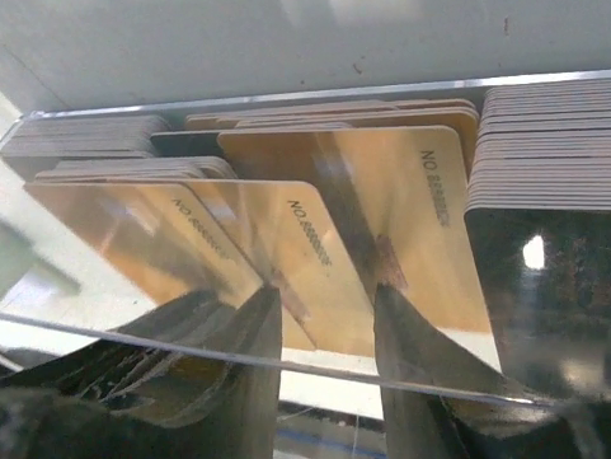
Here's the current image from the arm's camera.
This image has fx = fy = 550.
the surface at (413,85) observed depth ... 10.9 cm
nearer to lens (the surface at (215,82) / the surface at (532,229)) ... the surface at (532,229)
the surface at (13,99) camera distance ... 16.2 cm
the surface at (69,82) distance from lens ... 14.6 cm
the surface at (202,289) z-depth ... 12.4 cm
